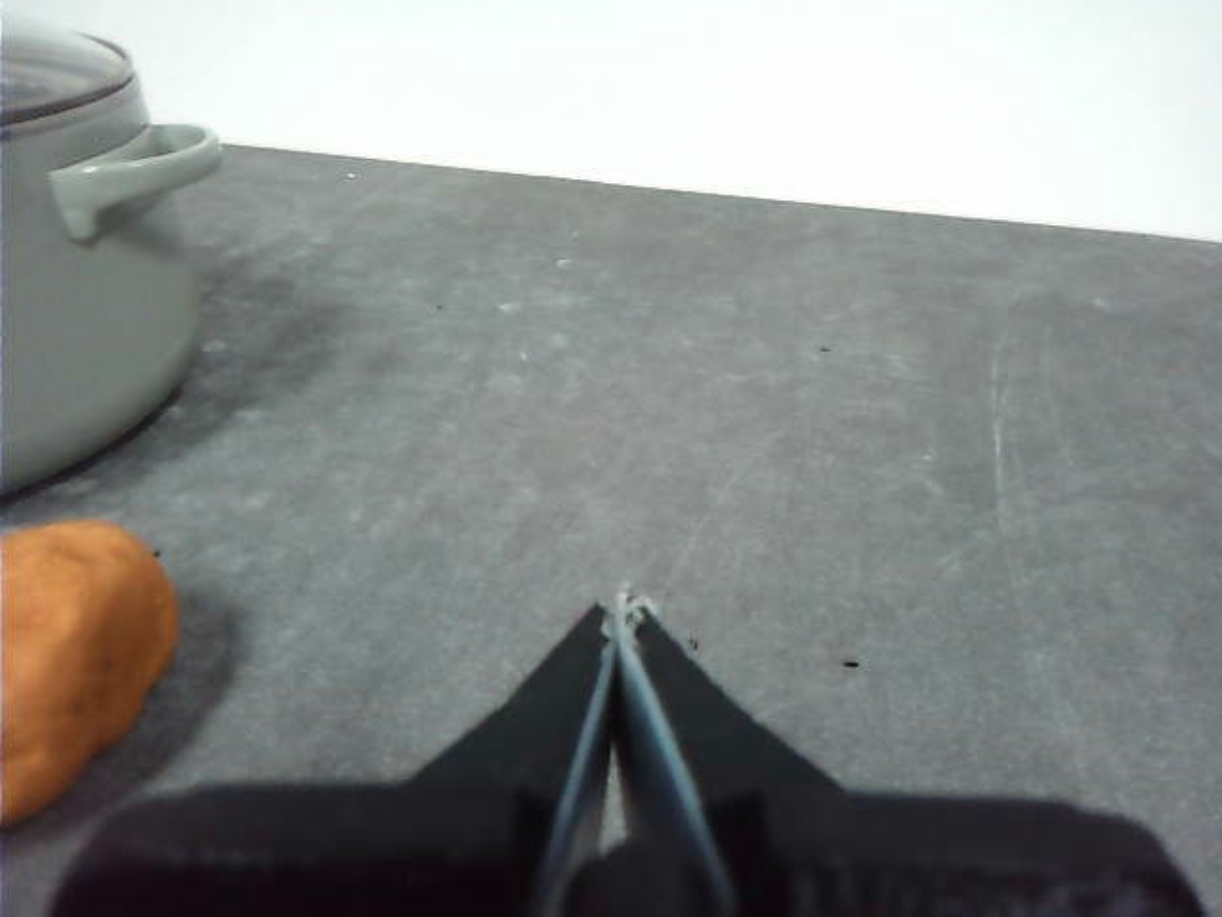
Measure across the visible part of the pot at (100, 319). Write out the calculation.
Real span ~ 17.3 cm
Opposite edges: (109, 44), (109, 440)
Span in pixels = 440 - 44 = 396 px
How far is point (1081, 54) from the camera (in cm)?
64.2
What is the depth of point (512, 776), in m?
0.08
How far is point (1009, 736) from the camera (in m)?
0.27
